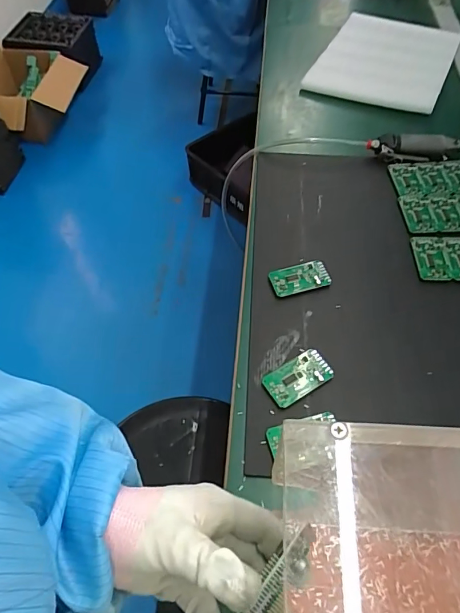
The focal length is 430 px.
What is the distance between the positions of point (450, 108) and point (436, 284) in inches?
18.36

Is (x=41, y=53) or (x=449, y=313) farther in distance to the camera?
(x=41, y=53)

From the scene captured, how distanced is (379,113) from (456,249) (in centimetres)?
36.3

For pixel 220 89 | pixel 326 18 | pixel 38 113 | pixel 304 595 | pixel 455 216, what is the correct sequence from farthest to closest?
pixel 220 89 > pixel 38 113 > pixel 326 18 > pixel 455 216 > pixel 304 595

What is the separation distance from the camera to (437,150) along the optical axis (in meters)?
0.71

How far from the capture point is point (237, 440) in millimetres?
454

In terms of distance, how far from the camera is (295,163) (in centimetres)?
73.2

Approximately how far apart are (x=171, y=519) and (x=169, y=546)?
0.047 ft

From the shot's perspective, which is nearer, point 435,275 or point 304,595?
point 304,595

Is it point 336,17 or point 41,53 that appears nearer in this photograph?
point 336,17

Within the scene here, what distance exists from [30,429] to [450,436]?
0.766 feet

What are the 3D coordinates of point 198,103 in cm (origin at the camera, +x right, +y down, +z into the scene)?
(-16.2, -105.6, 222.9)

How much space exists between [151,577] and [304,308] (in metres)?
0.35

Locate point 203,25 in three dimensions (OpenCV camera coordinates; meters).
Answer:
(-0.112, -1.179, 1.797)

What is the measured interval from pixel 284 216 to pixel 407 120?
0.37 meters

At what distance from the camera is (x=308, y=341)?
518 mm

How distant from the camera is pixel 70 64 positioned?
2050 millimetres

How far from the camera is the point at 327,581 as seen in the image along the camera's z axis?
1.234 ft

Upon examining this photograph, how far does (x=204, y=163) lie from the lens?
1754 mm

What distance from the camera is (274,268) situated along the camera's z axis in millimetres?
578

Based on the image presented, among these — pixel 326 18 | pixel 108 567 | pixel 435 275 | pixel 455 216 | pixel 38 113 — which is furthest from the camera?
pixel 38 113

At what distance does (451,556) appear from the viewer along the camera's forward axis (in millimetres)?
385

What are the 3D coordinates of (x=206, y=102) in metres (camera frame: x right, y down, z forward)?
(-0.120, -1.055, 2.220)
